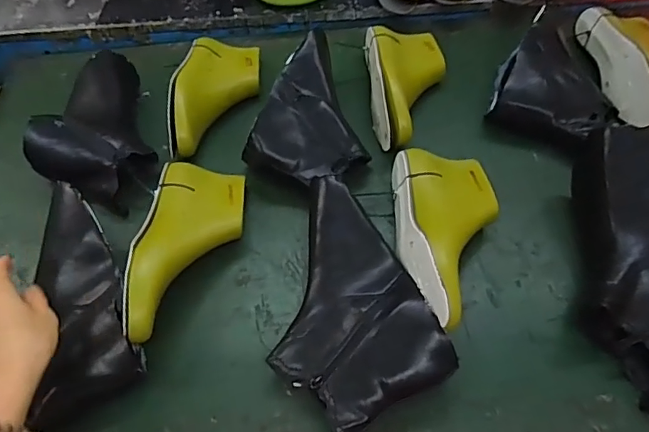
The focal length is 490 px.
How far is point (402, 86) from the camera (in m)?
0.684
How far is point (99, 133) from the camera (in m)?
0.671
